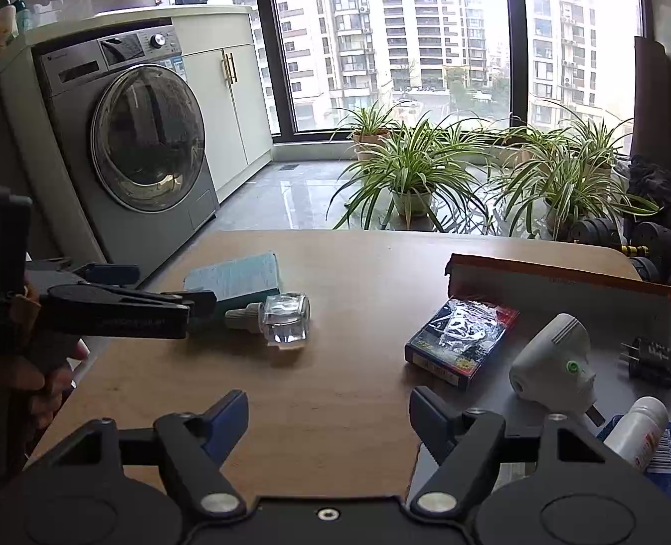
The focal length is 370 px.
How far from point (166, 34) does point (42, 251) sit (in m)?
0.823

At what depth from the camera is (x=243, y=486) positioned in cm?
20.6

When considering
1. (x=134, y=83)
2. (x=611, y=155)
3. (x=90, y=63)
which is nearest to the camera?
(x=90, y=63)

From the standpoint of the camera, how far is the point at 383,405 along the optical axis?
0.821 ft

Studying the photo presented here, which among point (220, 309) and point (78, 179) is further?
point (78, 179)

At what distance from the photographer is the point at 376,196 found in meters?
1.070

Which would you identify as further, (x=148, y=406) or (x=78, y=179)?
(x=78, y=179)

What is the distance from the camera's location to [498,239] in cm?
41.1

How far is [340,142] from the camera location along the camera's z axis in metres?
1.797

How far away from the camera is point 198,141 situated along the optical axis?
1.199m

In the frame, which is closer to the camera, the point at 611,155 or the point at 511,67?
the point at 611,155

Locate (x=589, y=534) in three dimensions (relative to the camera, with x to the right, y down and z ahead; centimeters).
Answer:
(4.1, 4.0, 3.7)

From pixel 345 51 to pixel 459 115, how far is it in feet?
2.077

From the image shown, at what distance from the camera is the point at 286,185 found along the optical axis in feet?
5.415

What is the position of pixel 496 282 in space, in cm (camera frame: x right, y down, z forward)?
(13.9, 0.7, 30.2)

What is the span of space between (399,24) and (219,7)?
0.809 metres

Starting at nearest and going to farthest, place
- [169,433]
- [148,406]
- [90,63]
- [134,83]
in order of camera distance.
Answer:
[169,433] → [148,406] → [90,63] → [134,83]

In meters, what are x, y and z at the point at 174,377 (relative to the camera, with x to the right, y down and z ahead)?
(-0.141, 0.089, 0.294)

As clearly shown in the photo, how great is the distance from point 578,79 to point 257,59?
1569mm

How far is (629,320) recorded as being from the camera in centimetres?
25.6

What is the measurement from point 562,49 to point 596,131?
445 mm

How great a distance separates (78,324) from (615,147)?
5.812ft

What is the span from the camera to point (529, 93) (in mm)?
1440
